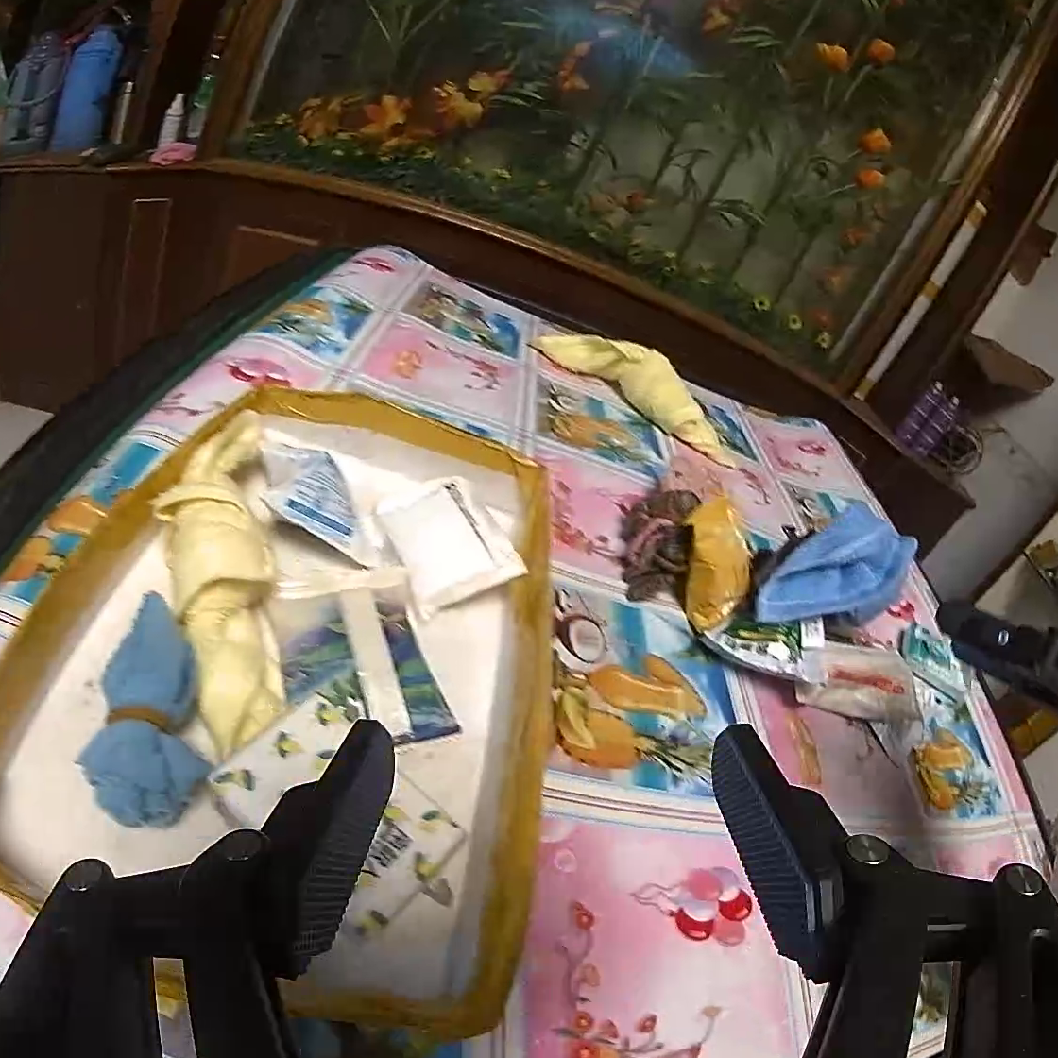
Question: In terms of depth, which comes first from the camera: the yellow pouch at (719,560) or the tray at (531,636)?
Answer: Pretty sure it's the tray.

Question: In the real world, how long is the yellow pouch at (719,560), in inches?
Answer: I'd guess 3.3 inches.

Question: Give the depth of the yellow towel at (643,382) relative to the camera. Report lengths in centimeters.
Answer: It's 55.1 centimeters away.

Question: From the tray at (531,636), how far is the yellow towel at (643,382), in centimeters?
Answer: Close to 39.7 centimeters.

